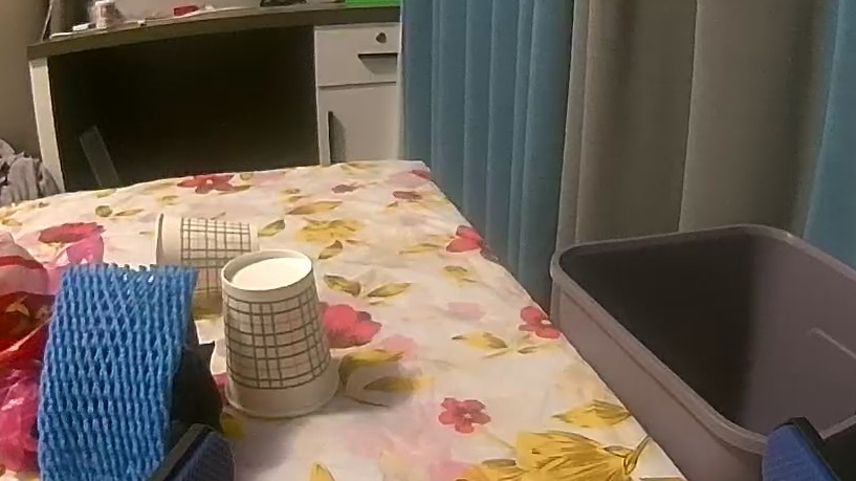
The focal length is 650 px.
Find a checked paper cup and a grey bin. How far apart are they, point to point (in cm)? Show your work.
Checked paper cup: at (277, 334), depth ~ 32.2 cm
Grey bin: at (758, 345), depth ~ 52.6 cm
Difference across the image ~ 34.2 cm
Depth difference = 52.6 - 32.2 = 20.4 cm
Distance = sqrt(difference across the image**2 + depth difference**2) = sqrt(34.2**2 + 20.4**2) = 39.8 cm
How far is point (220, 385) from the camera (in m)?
0.352
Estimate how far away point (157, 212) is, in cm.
61.2
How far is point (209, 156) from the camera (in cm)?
164.9
